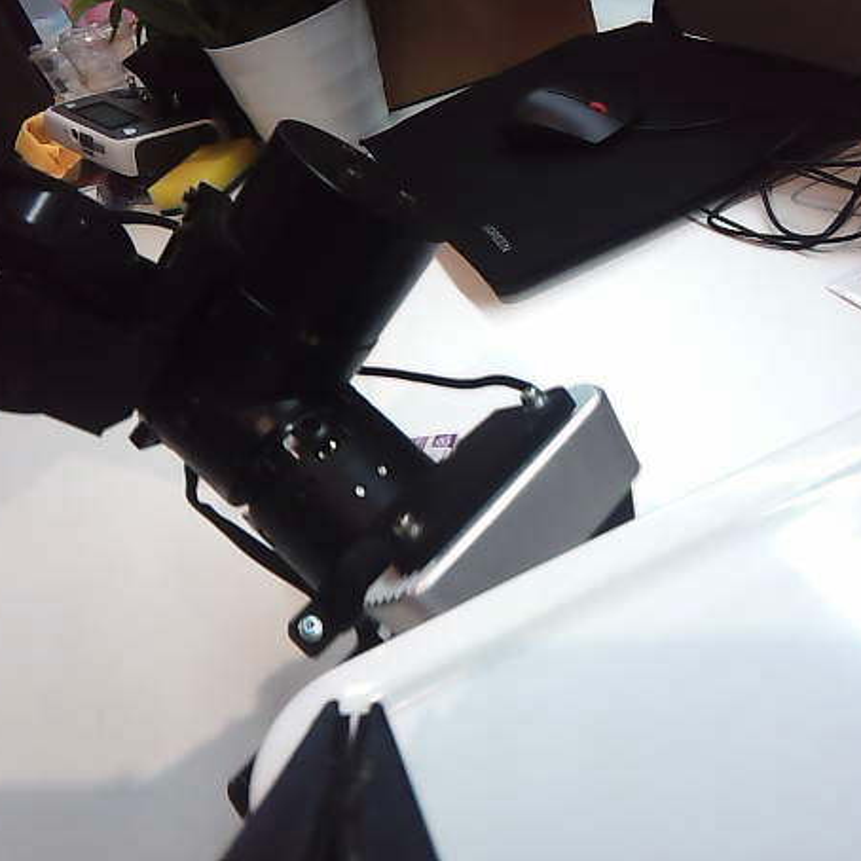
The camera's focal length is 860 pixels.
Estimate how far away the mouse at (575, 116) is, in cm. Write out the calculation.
Actual size ≈ 9.3 cm
Edge pixels: (511, 114), (630, 118)
Apparent size = √((630 - 511)² + (118 - 114)²) = 119 px
Distance = focal length × actual size / apparent size = 860 × 9.3 / 119 = 67.2 cm
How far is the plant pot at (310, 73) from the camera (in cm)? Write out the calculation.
Actual size ≈ 13.5 cm
Edge pixels: (245, 109), (376, 58)
Apparent size = √((376 - 245)² + (109 - 58)²) = 141 px
Distance = focal length × actual size / apparent size = 860 × 13.5 / 141 = 82.3 cm
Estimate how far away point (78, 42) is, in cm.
114.2
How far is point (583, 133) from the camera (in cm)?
62.7
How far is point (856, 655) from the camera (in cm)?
11.6
